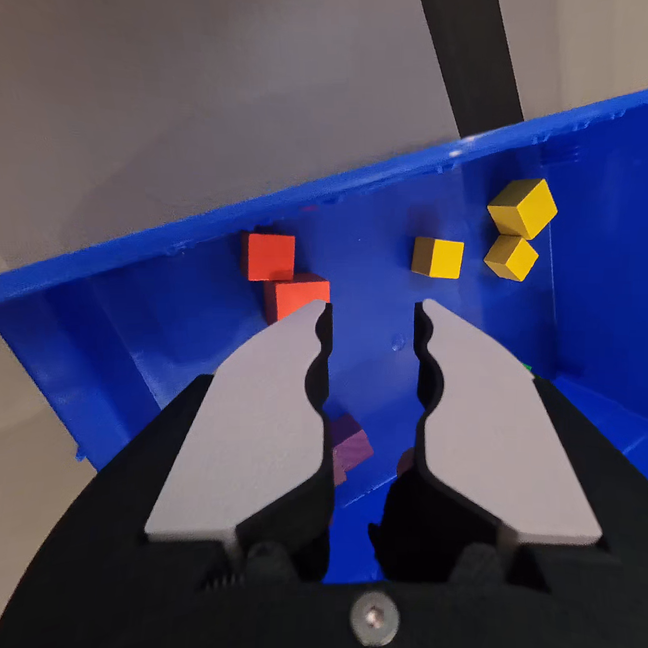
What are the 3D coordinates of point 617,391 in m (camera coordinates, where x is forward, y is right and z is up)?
(0.258, 0.203, -0.047)

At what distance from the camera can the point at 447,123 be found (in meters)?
0.222

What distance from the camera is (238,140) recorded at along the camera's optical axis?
7.52 inches

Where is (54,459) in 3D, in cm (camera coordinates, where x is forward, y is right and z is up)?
(20.0, -11.8, -6.1)

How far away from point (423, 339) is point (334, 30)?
160 millimetres

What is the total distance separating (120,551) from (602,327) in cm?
28.9

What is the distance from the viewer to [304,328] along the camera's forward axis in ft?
0.367

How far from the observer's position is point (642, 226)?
0.208 metres

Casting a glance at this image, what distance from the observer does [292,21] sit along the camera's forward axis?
186mm

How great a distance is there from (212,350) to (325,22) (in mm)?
160

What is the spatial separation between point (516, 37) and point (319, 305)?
21.6 cm

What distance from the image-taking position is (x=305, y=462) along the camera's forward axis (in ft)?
0.242

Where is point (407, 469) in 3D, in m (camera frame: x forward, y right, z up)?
(0.250, 0.054, -0.091)

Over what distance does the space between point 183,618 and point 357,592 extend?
0.021 metres

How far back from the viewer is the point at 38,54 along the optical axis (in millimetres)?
163

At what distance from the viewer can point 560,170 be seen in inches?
9.57

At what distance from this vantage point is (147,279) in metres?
0.191
